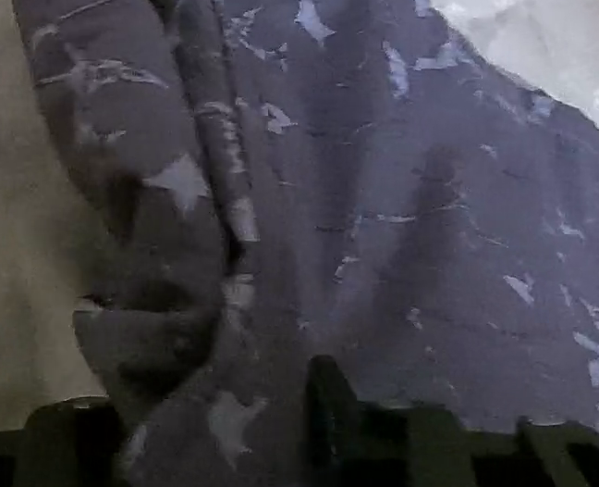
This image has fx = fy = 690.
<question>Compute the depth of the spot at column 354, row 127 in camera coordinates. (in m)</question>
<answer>Approximately 0.198 m.</answer>
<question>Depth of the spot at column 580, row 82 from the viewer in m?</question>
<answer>Approximately 0.520 m.</answer>
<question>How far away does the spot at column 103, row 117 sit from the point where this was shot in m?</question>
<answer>Approximately 0.148 m.</answer>
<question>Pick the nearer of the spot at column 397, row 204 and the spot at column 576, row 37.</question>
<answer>The spot at column 397, row 204.</answer>
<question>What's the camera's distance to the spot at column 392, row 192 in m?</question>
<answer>Approximately 0.192 m.</answer>
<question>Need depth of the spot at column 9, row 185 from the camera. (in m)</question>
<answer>Approximately 0.177 m.</answer>
